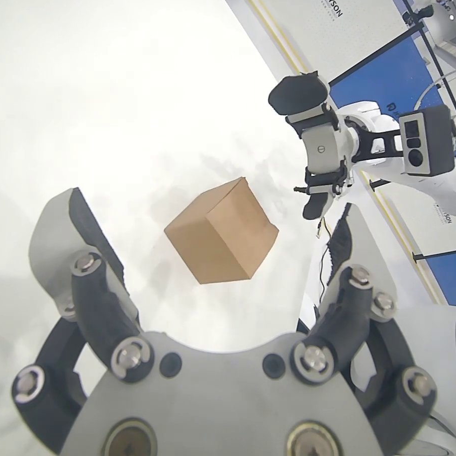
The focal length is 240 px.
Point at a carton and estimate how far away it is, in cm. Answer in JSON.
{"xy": [222, 238], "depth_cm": 23.3}
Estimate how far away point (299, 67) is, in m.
2.784
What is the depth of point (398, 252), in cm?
313.9
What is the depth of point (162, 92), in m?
0.347
